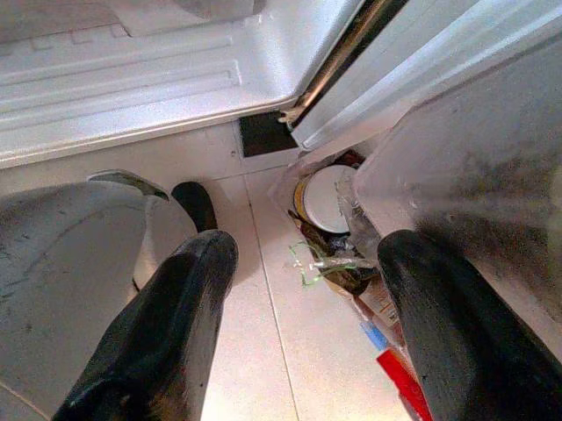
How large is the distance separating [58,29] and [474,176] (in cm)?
46.4

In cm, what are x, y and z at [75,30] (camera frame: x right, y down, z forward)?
(-23.1, -19.7, 39.9)

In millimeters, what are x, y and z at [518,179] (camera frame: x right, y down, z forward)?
(43, -5, 64)

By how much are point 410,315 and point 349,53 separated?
0.239 metres

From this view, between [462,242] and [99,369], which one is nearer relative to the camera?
[99,369]

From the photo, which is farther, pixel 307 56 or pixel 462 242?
pixel 307 56

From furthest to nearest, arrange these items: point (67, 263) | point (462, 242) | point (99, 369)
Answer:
point (67, 263)
point (462, 242)
point (99, 369)

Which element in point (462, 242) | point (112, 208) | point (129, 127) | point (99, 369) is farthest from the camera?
point (129, 127)

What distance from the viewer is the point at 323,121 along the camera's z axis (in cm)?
39.5

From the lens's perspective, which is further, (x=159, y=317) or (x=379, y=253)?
(x=379, y=253)

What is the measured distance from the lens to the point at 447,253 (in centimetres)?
7.9

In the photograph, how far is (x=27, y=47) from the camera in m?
0.407

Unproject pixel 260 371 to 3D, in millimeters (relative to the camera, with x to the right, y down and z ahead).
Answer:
(-37, 296, 634)

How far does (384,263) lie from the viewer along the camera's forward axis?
96 mm

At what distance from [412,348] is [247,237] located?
0.545 meters

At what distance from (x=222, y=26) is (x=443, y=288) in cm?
44.1

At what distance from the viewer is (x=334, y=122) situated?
36.7cm

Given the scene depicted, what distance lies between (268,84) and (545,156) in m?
0.422

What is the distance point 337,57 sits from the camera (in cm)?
30.0

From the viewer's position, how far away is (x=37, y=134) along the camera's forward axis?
421 mm

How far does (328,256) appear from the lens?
18.02 inches

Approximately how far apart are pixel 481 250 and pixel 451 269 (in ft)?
0.038

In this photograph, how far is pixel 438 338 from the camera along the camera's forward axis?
0.234 ft
